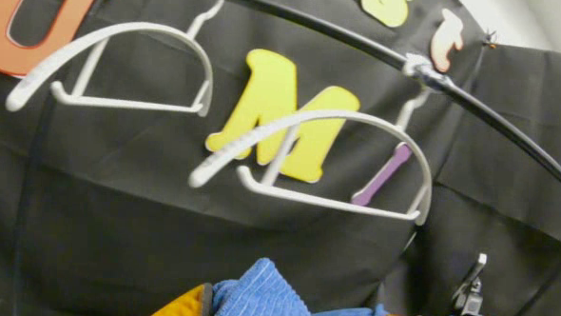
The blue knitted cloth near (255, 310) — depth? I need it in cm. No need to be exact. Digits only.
10
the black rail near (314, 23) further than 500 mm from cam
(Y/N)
N.
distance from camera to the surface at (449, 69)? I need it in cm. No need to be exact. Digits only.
88
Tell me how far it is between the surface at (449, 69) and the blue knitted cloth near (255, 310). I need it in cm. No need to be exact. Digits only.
106
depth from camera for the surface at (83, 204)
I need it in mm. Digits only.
544
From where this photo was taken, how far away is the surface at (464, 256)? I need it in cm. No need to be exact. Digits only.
100
